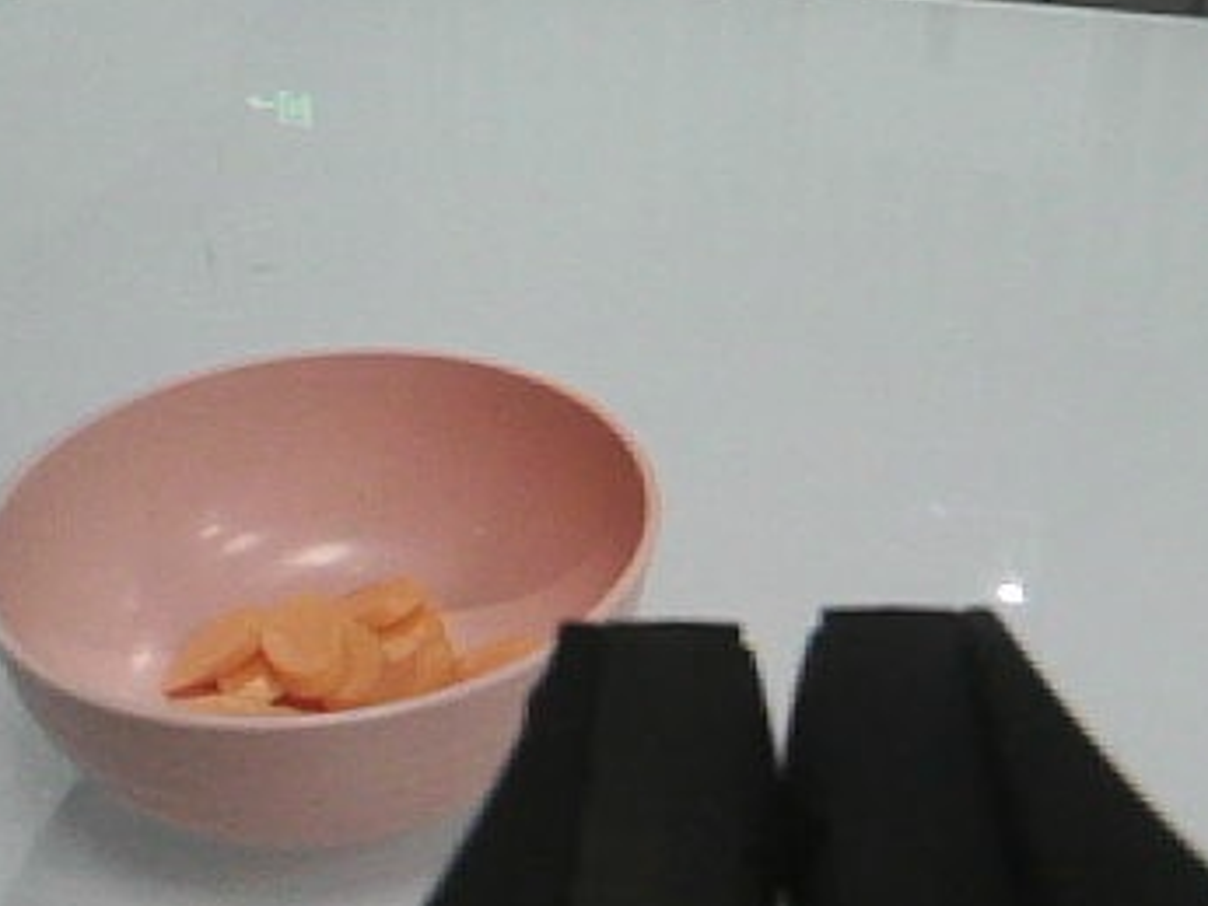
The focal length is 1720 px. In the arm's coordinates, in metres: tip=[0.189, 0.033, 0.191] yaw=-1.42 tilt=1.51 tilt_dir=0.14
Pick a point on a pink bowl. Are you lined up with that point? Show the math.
Pink bowl: at (264, 480)
Going straight down, the gripper lands: below the picture
Offset right in the picture ≈ -0.117 m
Offset up in the picture ≈ 0.262 m
Picture right, in the arm's axes = (cos(yaw), sin(yaw)) = (cos(-1.42), sin(-1.42)) = (0.150, -0.989)
Picture up, in the arm's axes = (-sin(yaw), cos(yaw)) = (0.989, 0.150)
Move = offset right * picture right + offset up * picture up = -0.117 * (0.150, -0.989) + 0.262 * (0.989, 0.150) = (0.242, 0.155) m
Target = tip + move = (0.189, 0.033) + (0.242, 0.155) = (0.431, 0.188) m
Distance to move = sqrt(0.242^2 + 0.155^2) = 0.287 m
Lined up (within 0.02 m)? 0.287 >= 0.02, so no
